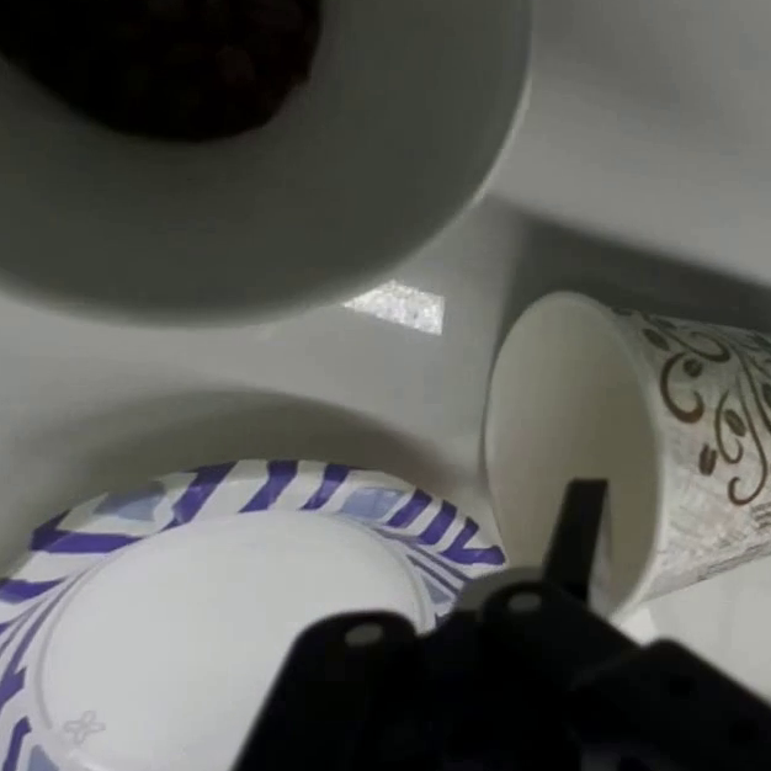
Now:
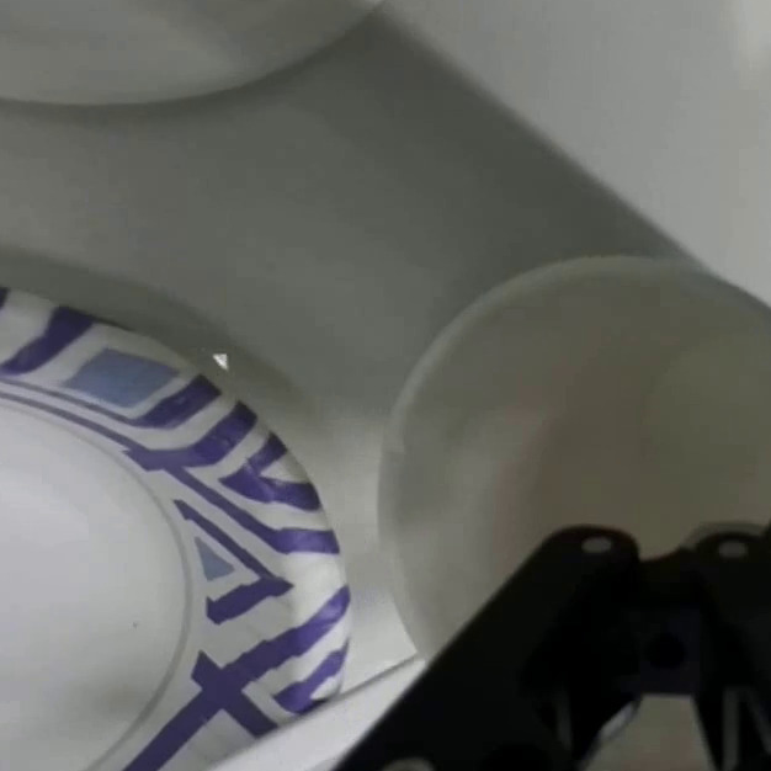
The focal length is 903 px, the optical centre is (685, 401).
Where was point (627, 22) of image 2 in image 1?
[693, 133]
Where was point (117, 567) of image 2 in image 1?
[378, 599]
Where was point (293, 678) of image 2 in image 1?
hidden
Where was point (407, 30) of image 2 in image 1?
[521, 192]
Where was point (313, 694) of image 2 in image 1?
hidden
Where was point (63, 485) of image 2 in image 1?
[338, 555]
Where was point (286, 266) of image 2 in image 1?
[459, 381]
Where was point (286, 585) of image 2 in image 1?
hidden
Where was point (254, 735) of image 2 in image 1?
hidden
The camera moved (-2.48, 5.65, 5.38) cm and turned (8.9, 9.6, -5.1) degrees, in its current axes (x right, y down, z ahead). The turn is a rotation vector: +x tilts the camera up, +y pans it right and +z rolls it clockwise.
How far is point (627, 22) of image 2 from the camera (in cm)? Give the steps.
Match in image 1: (693, 133)
Lens distortion: small
With the camera's turn undone = (693, 133) rotated by (-8.9, -9.6, 5.1) degrees = (560, 273)
Disparity in y = 273 - 22 = 251 px
Pixels from centre = 273 - 401 = -128 px
Depth = (focal length × move down - pixels from centre × move ahead) / disparity = (903 × 5.65 - (-128) × 5.38) / 251 = (5101.95 - (-688.64)) / 251 = 5790.59 / 251 = 23.1 cm
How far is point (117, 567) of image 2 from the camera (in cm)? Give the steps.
Match in image 1: (378, 599)
Lens distortion: small
With the camera's turn undone = (378, 599) rotated by (-8.9, -9.6, 5.1) degrees = (151, 736)
Disparity in y = 736 - 567 = 169 px
Pixels from centre = 736 - 401 = 335 px
Depth = (focal length × move down - pixels from centre × move ahead) / disparity = (903 × 5.65 - 335 × 5.38) / 169 = (5101.95 - 1802.3) / 169 = 3299.65 / 169 = 19.5 cm
